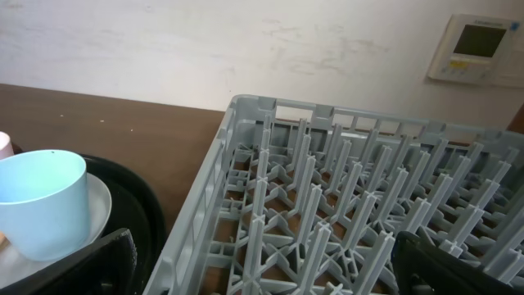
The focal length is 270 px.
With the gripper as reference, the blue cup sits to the left.
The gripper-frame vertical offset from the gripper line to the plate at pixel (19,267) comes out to 5.1 inches down.
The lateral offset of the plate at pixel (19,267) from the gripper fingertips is 8.7 inches left.
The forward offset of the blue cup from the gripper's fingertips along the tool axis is 3.8 inches.
